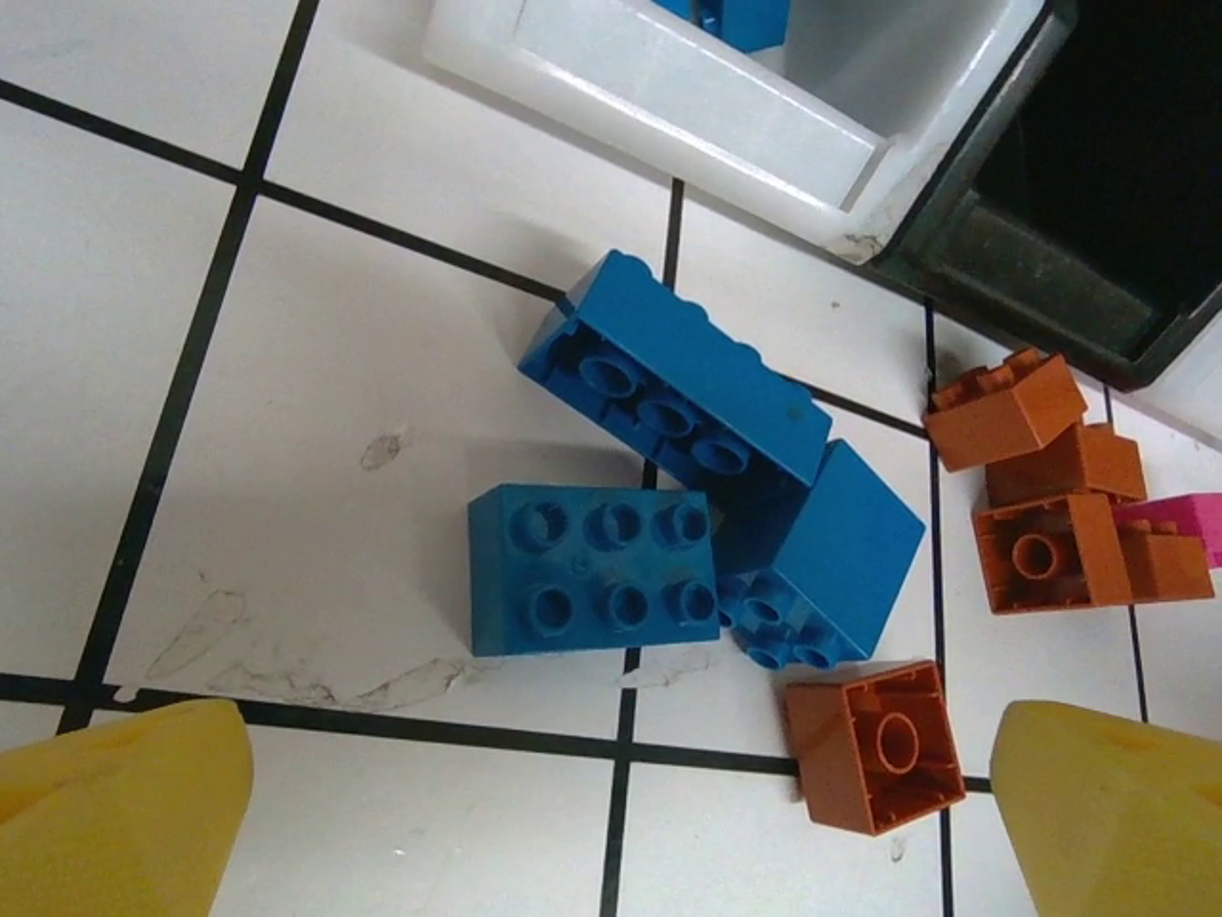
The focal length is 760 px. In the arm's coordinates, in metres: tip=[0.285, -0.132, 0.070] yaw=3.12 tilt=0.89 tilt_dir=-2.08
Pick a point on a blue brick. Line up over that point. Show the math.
Blue brick: pixel (579, 568)
Going straight down, the gripper lands at: (454, 723)
Error right in the image ≈ 0.015 m
Error up in the image ≈ 0.028 m
Image right, in the arm's axes = (cos(yaw), sin(yaw)) = (cos(3.12), sin(3.12)) = (-1.000, 0.022)
Image up, in the arm's axes = (-sin(yaw), cos(yaw)) = (-0.022, -1.000)
Move = error right × image right + error up × image up = 0.015 × (-1.000, 0.022) + 0.028 × (-0.022, -1.000) = (-0.016, -0.028) m
New position = tip + move = (0.285, -0.132) + (-0.016, -0.028) = (0.269, -0.160) m
Distance to move = √((-0.016)² + (-0.028)²) = 0.032 m
Lined up before the move (within 0.02 m)? 0.032 ≥ 0.02, so no
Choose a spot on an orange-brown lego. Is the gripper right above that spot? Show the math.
Orange-brown lego: pixel (871, 744)
Going straight down, the gripper lands at: (454, 723)
Error right in the image ≈ 0.089 m
Error up in the image ≈ -0.005 m
Image right, in the arm's axes = (cos(yaw), sin(yaw)) = (cos(3.12), sin(3.12)) = (-1.000, 0.022)
Image up, in the arm's axes = (-sin(yaw), cos(yaw)) = (-0.022, -1.000)
Move = error right × image right + error up × image up = 0.089 × (-1.000, 0.022) + (-0.005) × (-0.022, -1.000) = (-0.089, 0.007) m
New position = tip + move = (0.285, -0.132) + (-0.089, 0.007) = (0.196, -0.125) m
Distance to move = √((-0.089)² + 0.007²) = 0.089 m
Lined up (within 0.02 m)? 0.089 ≥ 0.02, so no
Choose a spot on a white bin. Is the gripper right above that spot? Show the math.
White bin: pixel (825, 148)
Going straight down, the gripper lands at: (454, 723)
Error right in the image ≈ 0.067 m
Error up in the image ≈ 0.129 m
Image right, in the arm's axes = (cos(yaw), sin(yaw)) = (cos(3.12), sin(3.12)) = (-1.000, 0.022)
Image up, in the arm's axes = (-sin(yaw), cos(yaw)) = (-0.022, -1.000)
Move = error right × image right + error up × image up = 0.067 × (-1.000, 0.022) + 0.129 × (-0.022, -1.000) = (-0.070, -0.128) m
New position = tip + move = (0.285, -0.132) + (-0.070, -0.128) = (0.215, -0.260) m
Distance to move = √((-0.070)² + (-0.128)²) = 0.146 m
Lined up (within 0.02 m)? 0.146 ≥ 0.02, so no
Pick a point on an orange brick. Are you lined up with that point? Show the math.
Orange brick: pixel (1089, 459)
Going straight down, the gripper lands at: (454, 723)
Error right in the image ≈ 0.174 m
Error up in the image ≈ 0.070 m
Image right, in the arm's axes = (cos(yaw), sin(yaw)) = (cos(3.12), sin(3.12)) = (-1.000, 0.022)
Image up, in the arm's axes = (-sin(yaw), cos(yaw)) = (-0.022, -1.000)
Move = error right × image right + error up × image up = 0.174 × (-1.000, 0.022) + 0.070 × (-0.022, -1.000) = (-0.176, -0.066) m
New position = tip + move = (0.285, -0.132) + (-0.176, -0.066) = (0.109, -0.198) m
Distance to move = √((-0.176)² + (-0.066)²) = 0.188 m
Lined up (within 0.02 m)? 0.188 ≥ 0.02, so no
